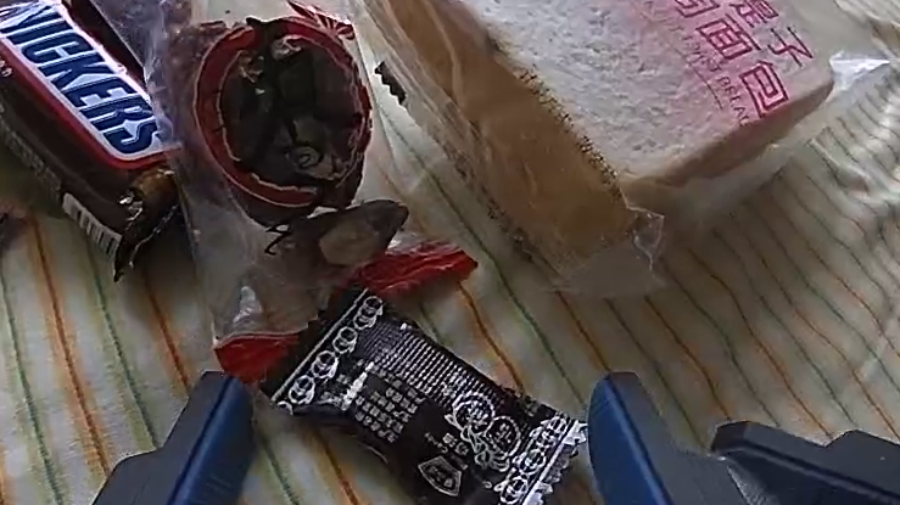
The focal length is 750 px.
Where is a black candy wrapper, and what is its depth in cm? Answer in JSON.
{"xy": [471, 448], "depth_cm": 11.7}
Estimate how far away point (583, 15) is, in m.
0.141
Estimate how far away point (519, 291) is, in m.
0.149
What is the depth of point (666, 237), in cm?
13.6
